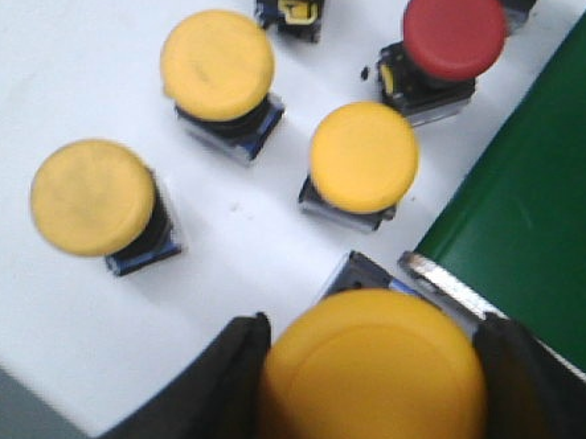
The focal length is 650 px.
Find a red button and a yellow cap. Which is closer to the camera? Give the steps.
Red button: at (455, 24), depth ≈ 23.1 cm
Yellow cap: at (373, 388), depth ≈ 10.6 cm
Comparison: 10.6 < 23.1
Answer: yellow cap
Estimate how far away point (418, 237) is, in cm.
29.5
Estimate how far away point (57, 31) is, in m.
0.291
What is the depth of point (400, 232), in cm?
29.5
